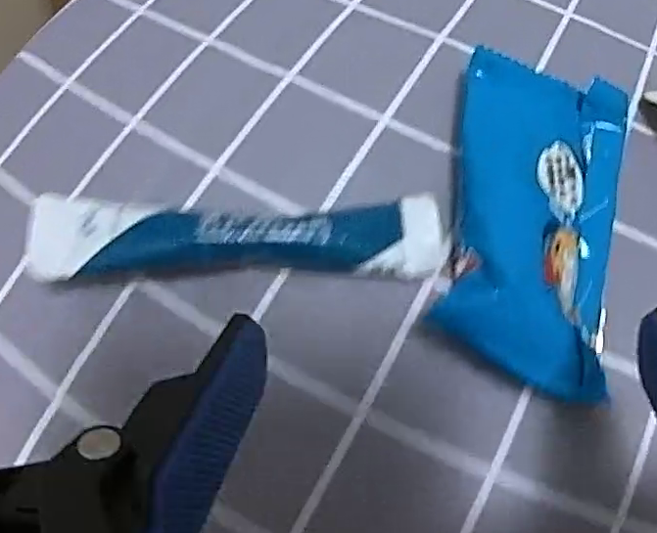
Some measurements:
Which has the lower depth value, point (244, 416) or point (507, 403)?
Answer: Point (244, 416)
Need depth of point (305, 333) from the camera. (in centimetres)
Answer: 14.8 cm
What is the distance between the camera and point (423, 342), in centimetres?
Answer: 14.5 cm
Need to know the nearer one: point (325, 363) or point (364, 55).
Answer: Point (325, 363)
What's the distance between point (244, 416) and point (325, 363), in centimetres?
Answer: 3.9 cm
